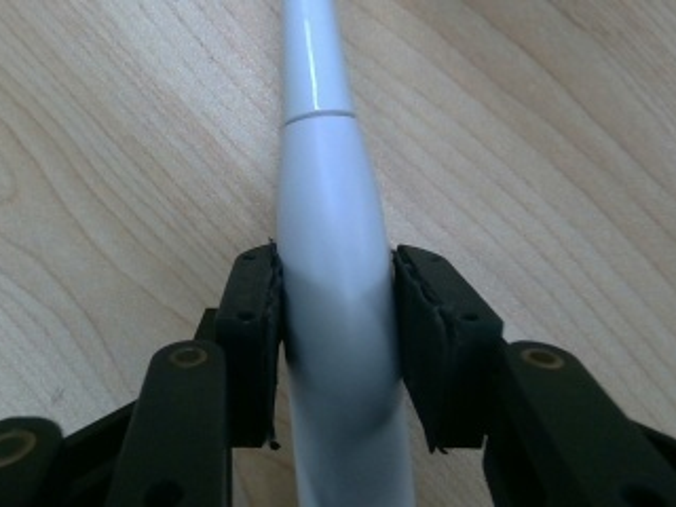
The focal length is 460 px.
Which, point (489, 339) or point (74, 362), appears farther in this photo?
point (74, 362)

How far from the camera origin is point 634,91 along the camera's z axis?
0.396ft

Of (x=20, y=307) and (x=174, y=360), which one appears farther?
(x=20, y=307)

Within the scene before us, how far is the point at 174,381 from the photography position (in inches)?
2.44

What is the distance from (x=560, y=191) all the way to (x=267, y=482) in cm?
10.2

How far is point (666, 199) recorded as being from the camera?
0.401 ft

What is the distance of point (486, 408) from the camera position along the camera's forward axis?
2.92 inches

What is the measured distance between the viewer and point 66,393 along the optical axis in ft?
0.35

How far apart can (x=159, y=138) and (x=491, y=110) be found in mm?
82

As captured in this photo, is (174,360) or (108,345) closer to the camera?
(174,360)

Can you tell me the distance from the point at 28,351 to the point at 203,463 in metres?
0.08

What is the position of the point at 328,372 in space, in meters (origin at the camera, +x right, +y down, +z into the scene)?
(-0.002, 0.022, 0.086)

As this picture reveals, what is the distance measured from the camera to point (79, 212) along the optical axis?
0.10 metres

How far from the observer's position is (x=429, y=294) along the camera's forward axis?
3.16 inches

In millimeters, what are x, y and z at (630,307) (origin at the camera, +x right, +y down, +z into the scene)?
(73, 14, 121)

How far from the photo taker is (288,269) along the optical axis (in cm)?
8.9

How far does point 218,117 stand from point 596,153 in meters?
0.09

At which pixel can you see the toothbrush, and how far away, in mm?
(330, 243), 85 mm
